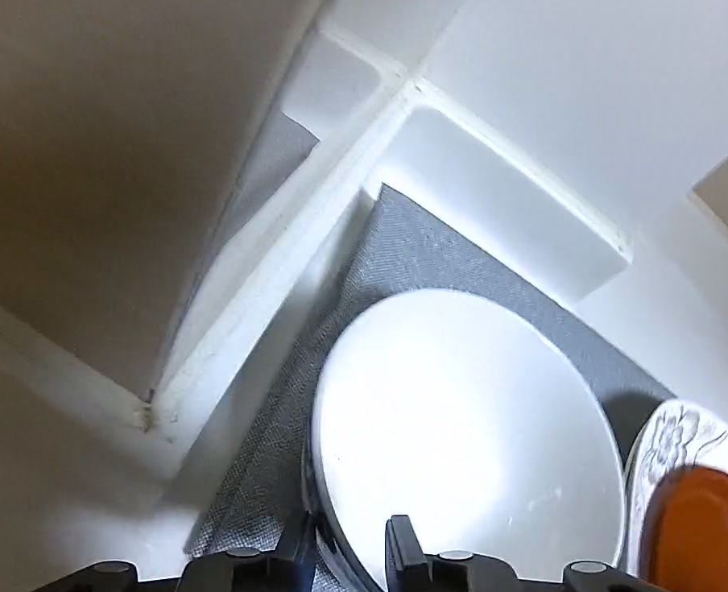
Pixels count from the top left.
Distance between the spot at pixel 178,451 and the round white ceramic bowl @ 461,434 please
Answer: 8.8 cm
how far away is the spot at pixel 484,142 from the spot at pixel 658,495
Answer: 19.1 cm
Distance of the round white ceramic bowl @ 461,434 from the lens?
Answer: 18.3 cm
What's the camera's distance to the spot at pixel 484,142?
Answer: 29.6 cm
